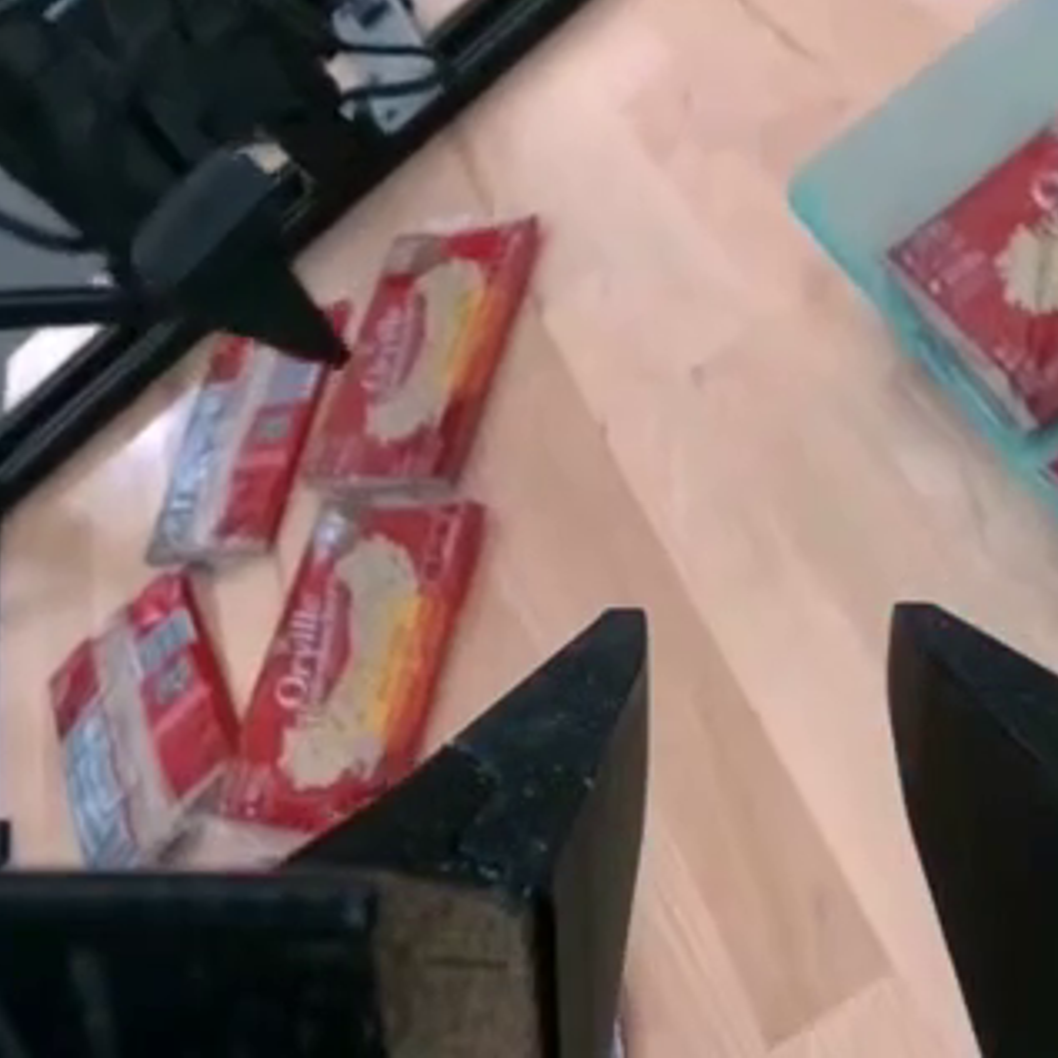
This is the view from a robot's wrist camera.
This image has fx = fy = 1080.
Q: Tell me how long the red packet at column 338, row 705 is, end to end.
A: close to 5.9 inches
Q: Estimate the camera's range to the red popcorn bag at column 145, row 722.
A: It's 21.2 inches away.
